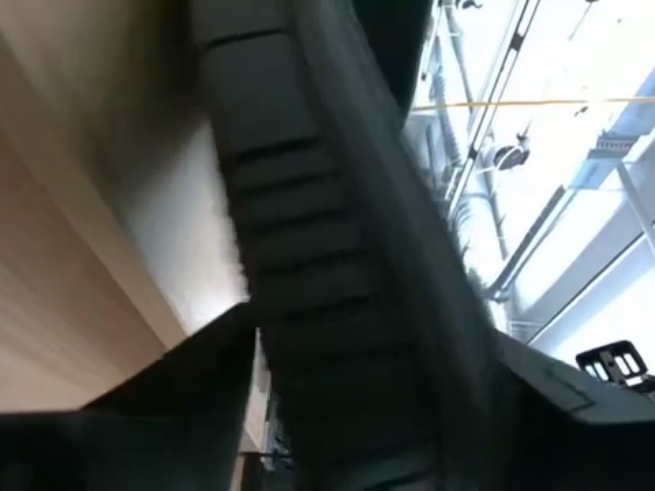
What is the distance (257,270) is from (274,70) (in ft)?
0.109

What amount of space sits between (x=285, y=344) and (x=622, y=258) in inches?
149.15

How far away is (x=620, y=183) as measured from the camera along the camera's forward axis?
3.285m

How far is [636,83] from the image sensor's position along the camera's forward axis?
2.850 meters

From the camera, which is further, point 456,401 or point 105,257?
point 105,257

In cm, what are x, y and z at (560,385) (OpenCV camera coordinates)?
(3.5, 2.1, 6.7)

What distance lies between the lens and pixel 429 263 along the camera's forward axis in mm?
66

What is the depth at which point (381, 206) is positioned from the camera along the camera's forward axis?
6.7 cm

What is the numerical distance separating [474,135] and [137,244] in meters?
4.244

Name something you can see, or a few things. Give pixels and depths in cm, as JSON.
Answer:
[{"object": "sole", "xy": [330, 274], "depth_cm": 6.7}]

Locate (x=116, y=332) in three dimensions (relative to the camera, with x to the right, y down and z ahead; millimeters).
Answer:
(-98, 40, 199)

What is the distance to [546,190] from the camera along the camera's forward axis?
3.623 m

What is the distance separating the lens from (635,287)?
3106 millimetres

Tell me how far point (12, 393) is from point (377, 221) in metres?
0.132

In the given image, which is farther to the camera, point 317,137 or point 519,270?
point 519,270

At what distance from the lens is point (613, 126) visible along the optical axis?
3.032 meters

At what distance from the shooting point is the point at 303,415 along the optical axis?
0.063 m
